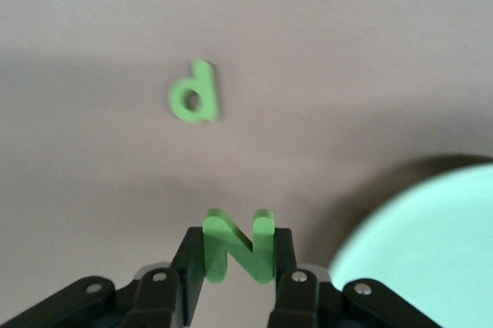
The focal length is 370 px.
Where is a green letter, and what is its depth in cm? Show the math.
Pixel: (223, 237)
Opposite edges: (204, 245), (273, 247)
Size in the image = √((273 - 204)² + (247 - 245)²) = 69 px
Physical size ≈ 2.8 cm
Distance = focal length · physical size / size in the image = 370 · 2.8 / 69 = 15.0 cm
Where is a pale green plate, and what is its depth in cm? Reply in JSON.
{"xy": [463, 245], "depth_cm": 21.7}
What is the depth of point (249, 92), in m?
0.203
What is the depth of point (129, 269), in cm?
22.7
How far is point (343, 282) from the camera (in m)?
0.207
